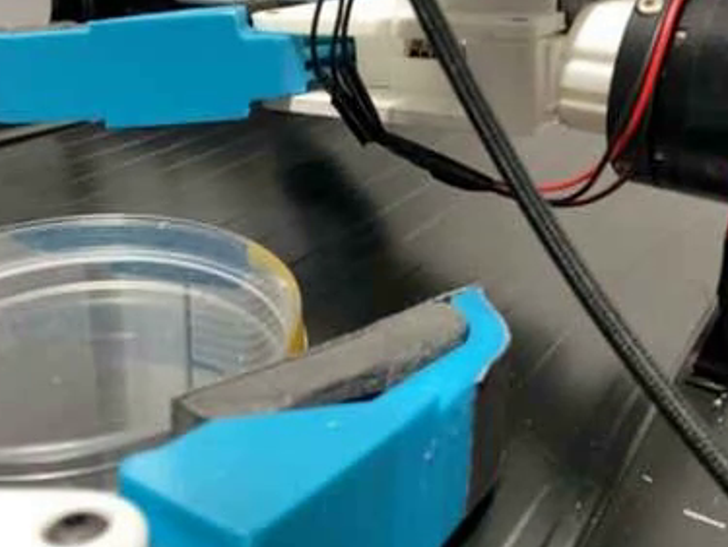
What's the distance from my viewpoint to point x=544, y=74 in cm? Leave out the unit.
22.3
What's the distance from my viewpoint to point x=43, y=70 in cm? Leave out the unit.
26.7
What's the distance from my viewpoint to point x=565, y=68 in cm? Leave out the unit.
22.4
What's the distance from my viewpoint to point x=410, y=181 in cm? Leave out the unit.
33.4
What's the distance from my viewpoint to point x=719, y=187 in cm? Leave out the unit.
20.4
